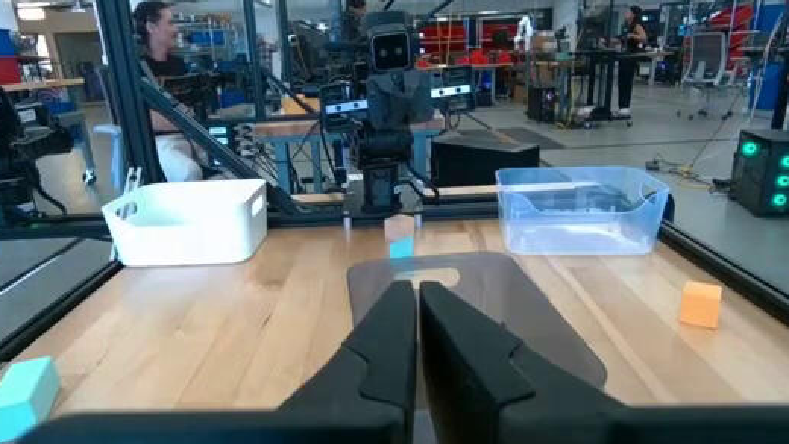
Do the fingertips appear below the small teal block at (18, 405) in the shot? no
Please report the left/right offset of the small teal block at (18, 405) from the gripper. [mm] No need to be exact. left 274
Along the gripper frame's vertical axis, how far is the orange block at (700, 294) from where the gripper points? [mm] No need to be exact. down 166
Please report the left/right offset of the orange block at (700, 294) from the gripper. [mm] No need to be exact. right 287
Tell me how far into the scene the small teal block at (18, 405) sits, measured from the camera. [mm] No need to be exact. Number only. 355
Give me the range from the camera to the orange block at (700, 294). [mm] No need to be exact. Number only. 449
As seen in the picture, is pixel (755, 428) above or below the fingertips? below
